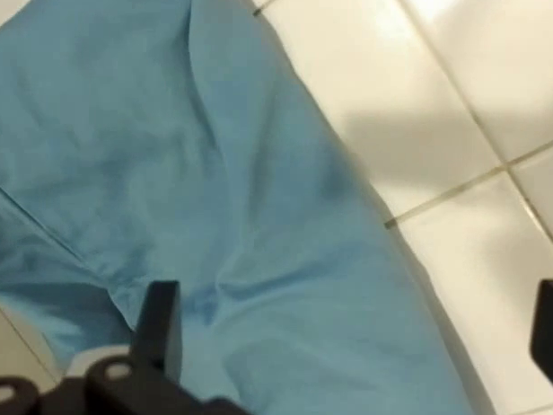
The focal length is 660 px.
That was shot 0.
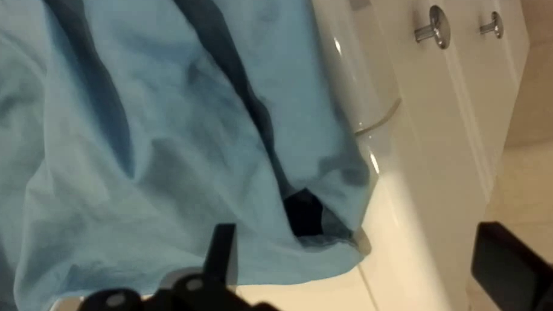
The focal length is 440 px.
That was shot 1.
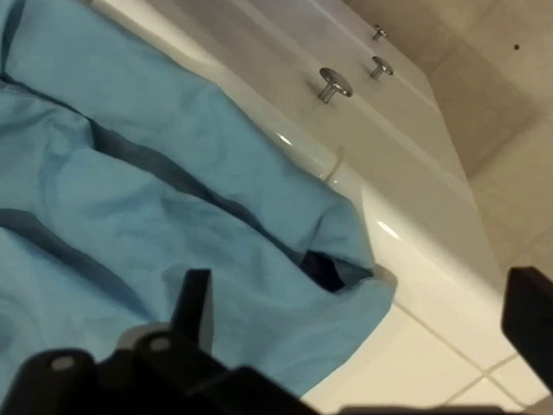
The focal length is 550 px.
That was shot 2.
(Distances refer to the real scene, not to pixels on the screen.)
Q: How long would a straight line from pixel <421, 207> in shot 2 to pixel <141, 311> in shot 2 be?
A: 19.3 cm
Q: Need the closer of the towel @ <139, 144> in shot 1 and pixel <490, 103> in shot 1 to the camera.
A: the towel @ <139, 144> in shot 1
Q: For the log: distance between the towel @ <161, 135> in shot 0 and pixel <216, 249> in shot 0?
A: 6.1 cm
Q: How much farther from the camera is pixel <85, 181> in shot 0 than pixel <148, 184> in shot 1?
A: 8.9 cm
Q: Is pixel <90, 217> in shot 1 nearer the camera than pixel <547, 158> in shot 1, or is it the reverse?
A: pixel <90, 217> in shot 1
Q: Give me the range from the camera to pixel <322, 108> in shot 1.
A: 20.7 cm
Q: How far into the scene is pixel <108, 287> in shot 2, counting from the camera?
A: 29.2 cm
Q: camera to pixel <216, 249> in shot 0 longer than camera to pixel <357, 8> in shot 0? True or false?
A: true
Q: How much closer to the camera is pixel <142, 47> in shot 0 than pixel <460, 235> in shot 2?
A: 9.8 cm
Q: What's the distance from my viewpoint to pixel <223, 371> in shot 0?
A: 34.7 cm
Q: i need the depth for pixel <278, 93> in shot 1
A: 21.4 cm
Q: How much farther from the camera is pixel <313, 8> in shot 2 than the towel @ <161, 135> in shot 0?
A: 42.1 cm
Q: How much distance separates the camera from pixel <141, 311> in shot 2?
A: 28.2 cm
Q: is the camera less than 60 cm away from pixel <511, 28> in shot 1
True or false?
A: false
